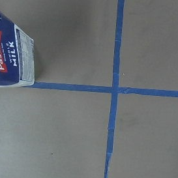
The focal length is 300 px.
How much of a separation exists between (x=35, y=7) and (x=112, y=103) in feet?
0.624

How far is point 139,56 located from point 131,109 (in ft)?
0.276

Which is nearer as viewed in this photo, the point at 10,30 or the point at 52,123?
the point at 10,30

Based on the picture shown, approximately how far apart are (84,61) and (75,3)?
0.293 feet

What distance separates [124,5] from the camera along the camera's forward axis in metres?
0.477

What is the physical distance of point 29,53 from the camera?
426 mm

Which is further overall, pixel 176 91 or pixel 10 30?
pixel 176 91

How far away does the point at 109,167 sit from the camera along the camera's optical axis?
0.483 meters

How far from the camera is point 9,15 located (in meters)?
0.473

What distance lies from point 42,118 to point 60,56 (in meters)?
0.103

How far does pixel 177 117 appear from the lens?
0.483 m

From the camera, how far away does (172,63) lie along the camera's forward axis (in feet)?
1.577

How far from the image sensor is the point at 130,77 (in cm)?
48.0

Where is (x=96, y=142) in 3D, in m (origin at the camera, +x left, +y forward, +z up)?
(-0.012, 0.481, -0.086)

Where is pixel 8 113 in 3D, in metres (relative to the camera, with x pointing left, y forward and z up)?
(0.128, 0.477, -0.040)

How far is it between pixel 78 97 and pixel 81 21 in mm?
118

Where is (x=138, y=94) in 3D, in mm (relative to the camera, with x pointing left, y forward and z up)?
(-79, 481, -10)

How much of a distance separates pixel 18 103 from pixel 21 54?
138 millimetres

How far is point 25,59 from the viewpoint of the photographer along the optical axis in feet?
1.289

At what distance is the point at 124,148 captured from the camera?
0.482 metres
